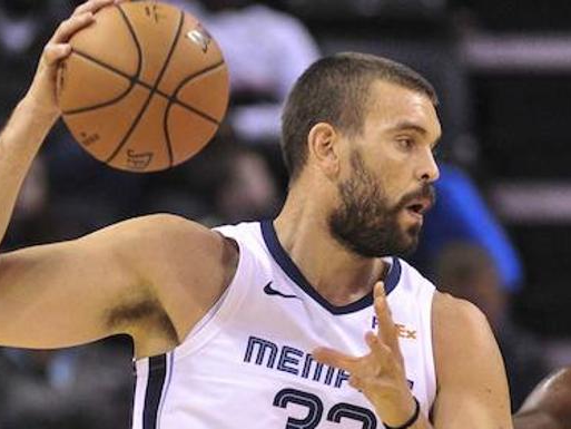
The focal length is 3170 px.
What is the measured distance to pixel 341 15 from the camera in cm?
2070

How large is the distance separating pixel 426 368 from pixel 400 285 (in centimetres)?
41

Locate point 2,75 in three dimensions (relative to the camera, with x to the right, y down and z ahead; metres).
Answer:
(-1.64, -0.80, 18.34)

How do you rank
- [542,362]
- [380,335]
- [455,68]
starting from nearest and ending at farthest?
[380,335] < [542,362] < [455,68]

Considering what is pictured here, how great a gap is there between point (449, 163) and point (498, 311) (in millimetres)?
2032

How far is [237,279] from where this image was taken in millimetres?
9039

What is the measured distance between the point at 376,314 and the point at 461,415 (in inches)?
22.9

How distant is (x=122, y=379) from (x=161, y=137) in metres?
6.55

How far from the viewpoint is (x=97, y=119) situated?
9.05 metres

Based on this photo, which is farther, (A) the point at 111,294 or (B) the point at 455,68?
(B) the point at 455,68

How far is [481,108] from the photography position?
21.2m

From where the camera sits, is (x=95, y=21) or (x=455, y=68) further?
(x=455, y=68)

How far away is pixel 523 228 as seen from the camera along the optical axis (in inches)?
803

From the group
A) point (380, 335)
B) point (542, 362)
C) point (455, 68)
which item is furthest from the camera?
point (455, 68)

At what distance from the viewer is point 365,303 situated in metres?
9.27

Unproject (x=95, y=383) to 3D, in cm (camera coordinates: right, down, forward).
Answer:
(-94, 83, 1558)

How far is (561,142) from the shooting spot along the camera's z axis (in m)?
20.9

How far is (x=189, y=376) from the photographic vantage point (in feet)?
29.2

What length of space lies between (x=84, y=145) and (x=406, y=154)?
0.95m

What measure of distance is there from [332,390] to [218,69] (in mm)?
1123

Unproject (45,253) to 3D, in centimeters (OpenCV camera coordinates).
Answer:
(-67, 11, 887)

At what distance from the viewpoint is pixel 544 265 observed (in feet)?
66.9

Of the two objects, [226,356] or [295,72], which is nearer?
[226,356]
